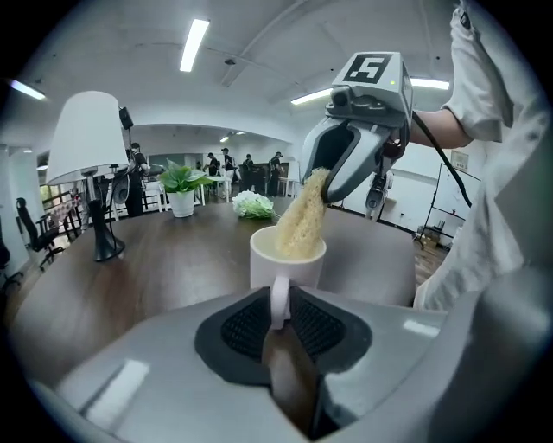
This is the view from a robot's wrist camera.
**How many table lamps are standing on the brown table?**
One table lamp

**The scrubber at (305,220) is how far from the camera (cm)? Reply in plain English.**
12.3 centimeters.

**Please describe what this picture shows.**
In a wide-angle view of a bright indoor room, one gripper holds a pale mug by its handle while another gripper, held by a person, lowers a straw-coloured, textured object into it, with a lamp and a potted plant on the brown table behind and people in the background.

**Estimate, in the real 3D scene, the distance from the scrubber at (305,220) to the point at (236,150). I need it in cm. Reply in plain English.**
That's roughly 580.4 centimeters.

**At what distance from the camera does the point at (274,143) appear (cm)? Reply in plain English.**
Around 457.2 centimeters.

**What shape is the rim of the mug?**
The rim of the mug is round.

